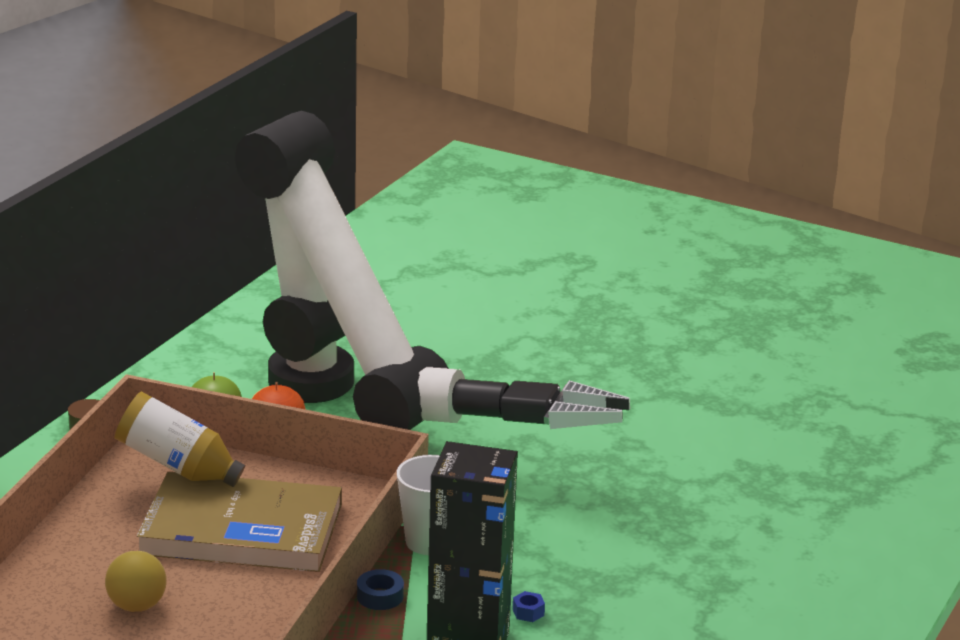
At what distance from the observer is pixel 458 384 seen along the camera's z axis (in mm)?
2658

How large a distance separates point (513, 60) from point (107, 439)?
358.4 centimetres

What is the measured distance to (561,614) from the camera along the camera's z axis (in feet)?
8.01

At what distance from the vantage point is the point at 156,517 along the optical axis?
253.7 cm

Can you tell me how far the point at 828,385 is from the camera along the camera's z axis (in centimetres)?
293.0

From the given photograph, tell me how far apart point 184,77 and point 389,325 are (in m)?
3.80

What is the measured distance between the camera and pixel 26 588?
8.024ft

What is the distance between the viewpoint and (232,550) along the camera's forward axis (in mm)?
2496

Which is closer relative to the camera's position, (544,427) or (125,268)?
(544,427)

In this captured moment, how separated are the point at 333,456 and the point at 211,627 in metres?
0.36

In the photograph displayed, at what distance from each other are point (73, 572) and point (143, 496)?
174mm

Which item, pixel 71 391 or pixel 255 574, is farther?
pixel 71 391

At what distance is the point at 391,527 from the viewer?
2554 mm

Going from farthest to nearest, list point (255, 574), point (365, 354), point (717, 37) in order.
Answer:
point (717, 37)
point (365, 354)
point (255, 574)

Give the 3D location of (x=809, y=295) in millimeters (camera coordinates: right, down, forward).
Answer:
(475, -35, 3168)

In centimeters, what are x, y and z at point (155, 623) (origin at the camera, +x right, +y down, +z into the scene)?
(-35.4, 33.1, 239.5)

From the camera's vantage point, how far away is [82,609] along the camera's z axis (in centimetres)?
241.4
